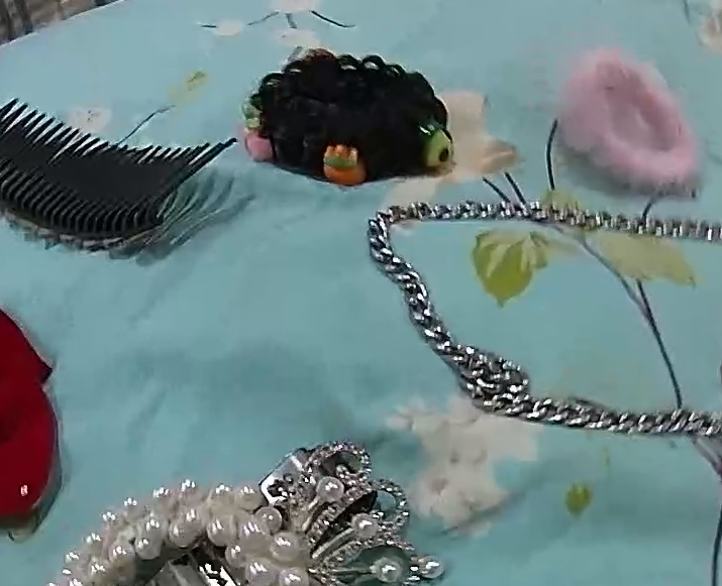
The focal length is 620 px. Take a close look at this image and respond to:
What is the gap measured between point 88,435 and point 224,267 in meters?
0.06

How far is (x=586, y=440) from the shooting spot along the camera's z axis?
131mm

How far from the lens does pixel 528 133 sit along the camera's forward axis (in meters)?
0.22

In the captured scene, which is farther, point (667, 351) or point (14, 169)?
point (14, 169)

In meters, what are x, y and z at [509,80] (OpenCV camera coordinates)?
(0.060, -0.088, 0.237)

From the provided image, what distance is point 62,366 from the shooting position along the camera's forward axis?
165 mm

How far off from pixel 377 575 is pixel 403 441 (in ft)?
0.11

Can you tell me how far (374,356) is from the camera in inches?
6.13

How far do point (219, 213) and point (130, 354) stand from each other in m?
0.06

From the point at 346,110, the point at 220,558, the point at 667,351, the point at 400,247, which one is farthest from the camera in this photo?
the point at 346,110

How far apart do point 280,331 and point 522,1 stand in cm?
22.6

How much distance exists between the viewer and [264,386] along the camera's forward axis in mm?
152

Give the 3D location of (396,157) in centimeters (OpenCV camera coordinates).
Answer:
(1.2, -4.5, 20.2)

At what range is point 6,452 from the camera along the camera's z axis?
145 millimetres

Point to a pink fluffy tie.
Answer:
(627,116)

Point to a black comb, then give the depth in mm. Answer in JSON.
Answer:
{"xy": [92, 176], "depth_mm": 217}

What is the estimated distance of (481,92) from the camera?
9.14 inches

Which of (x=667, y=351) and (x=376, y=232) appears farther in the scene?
(x=376, y=232)

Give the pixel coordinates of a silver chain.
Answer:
(627, 316)

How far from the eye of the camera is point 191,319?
16.9 centimetres
